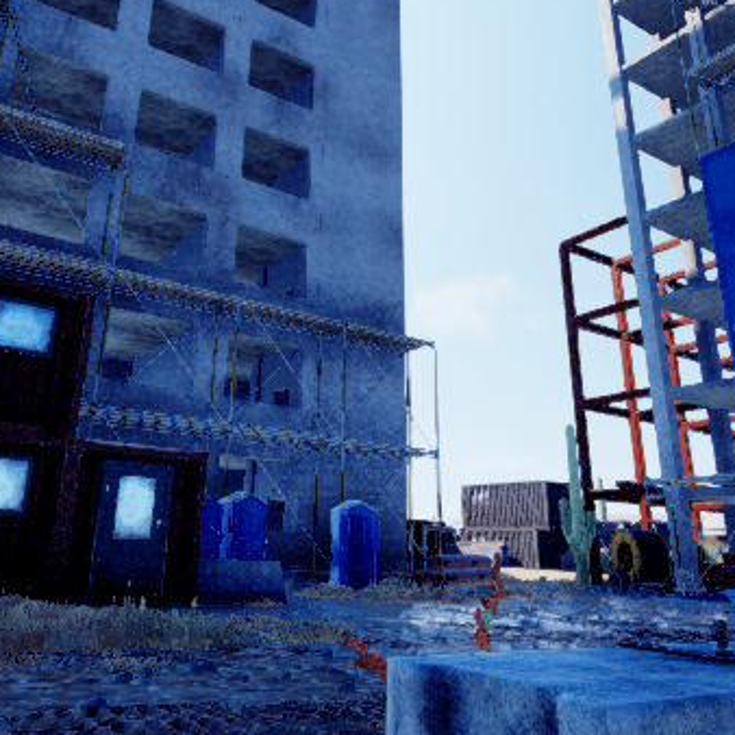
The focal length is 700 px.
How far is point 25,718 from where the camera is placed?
385 centimetres

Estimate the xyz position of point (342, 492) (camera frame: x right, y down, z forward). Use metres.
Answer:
(-0.93, 3.78, 22.19)

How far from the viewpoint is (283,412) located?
77.0ft

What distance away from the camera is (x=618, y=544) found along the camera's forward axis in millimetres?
26022

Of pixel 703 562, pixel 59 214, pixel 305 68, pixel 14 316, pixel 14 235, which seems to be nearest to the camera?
pixel 14 316

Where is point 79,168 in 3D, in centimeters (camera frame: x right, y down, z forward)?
(-913, -629, 2057)

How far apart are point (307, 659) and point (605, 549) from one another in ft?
115

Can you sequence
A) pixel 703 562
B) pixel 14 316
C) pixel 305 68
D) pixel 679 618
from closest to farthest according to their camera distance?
1. pixel 14 316
2. pixel 679 618
3. pixel 305 68
4. pixel 703 562

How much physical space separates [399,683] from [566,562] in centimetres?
4143

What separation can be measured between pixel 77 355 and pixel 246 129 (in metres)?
15.8

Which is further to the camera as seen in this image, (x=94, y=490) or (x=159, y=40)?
(x=159, y=40)

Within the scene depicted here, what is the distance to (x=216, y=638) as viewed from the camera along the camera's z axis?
300 inches

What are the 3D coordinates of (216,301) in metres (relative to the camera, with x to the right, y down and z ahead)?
(-4.92, -2.18, 21.71)

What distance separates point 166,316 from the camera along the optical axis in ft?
70.5

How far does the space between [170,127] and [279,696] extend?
80.4 ft

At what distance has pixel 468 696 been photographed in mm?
1577

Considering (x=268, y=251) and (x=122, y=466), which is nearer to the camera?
(x=122, y=466)

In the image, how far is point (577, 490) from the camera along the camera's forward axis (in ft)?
97.8

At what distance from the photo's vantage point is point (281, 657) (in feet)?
22.9

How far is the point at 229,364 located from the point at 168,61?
12125 mm

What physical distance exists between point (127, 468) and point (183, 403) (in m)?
9.43

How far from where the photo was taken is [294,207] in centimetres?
2538
